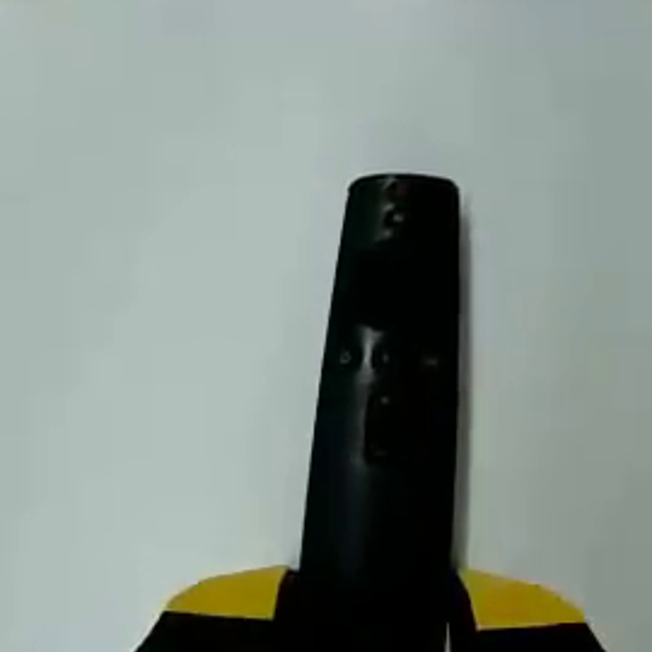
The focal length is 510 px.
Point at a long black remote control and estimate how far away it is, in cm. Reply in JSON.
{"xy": [377, 554], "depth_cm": 10.4}
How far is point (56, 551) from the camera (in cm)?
12.0
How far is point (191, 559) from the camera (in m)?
0.122
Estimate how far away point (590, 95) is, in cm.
20.7
